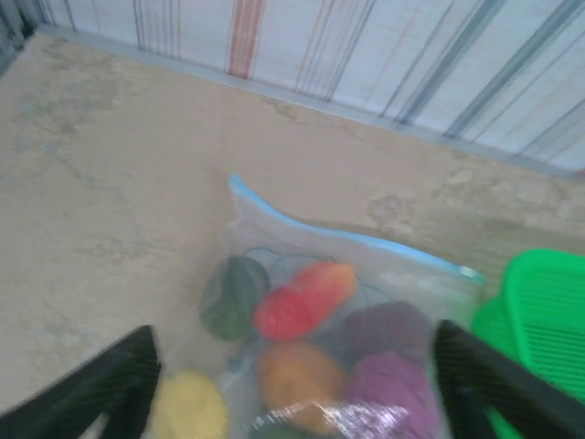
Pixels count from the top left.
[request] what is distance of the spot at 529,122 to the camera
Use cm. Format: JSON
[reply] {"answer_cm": 53.4}
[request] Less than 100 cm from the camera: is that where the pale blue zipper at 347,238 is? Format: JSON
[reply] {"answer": true}
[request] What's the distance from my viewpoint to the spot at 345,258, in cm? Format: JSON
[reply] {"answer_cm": 40.1}
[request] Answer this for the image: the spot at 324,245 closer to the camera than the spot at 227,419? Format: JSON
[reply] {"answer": false}
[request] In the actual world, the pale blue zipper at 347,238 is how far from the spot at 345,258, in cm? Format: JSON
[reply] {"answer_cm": 2.6}
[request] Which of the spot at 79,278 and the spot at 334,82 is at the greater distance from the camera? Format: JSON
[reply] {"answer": "spot at 334,82"}
